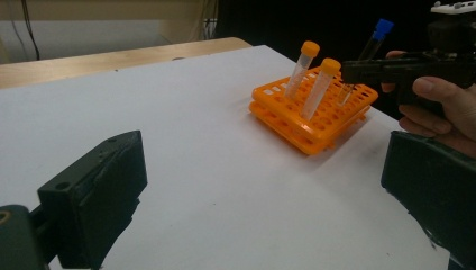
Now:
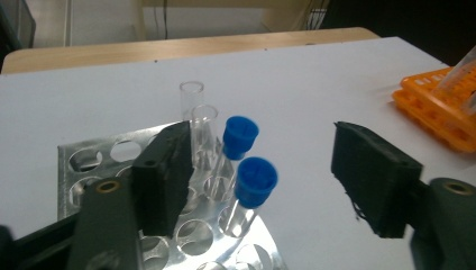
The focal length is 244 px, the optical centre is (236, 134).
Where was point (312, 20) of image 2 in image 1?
[209, 29]
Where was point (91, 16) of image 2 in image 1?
out of view
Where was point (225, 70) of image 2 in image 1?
[52, 103]
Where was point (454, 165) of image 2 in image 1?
[304, 170]
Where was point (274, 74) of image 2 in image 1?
[121, 100]
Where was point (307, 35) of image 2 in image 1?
[177, 48]
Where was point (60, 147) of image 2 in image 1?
out of view
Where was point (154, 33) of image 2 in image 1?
[20, 53]
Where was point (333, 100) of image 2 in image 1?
[190, 121]
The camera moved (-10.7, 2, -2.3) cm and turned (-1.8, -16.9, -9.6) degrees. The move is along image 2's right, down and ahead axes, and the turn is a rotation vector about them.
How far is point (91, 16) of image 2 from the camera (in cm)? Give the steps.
Same point in image 1: out of view, so can't triangulate
Estimated depth ~ 190.5 cm
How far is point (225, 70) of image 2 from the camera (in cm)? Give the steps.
Same point in image 1: (52, 103)
Lens distortion: small
Without the rotation = (52, 103) rotated by (1.8, 16.9, 9.6) degrees = (152, 80)
Shift in x = 152 - 225 = -73 px
Pixels from centre = 152 - 236 = -84 px
Depth = (focal length * move right - pixels from centre * move ahead) / shift = (244 * (-10.7) - (-84) * (-2.3)) / (-73) = (-2610.8 - 193.2) / (-73) = -2804 / (-73) = 38.4 cm
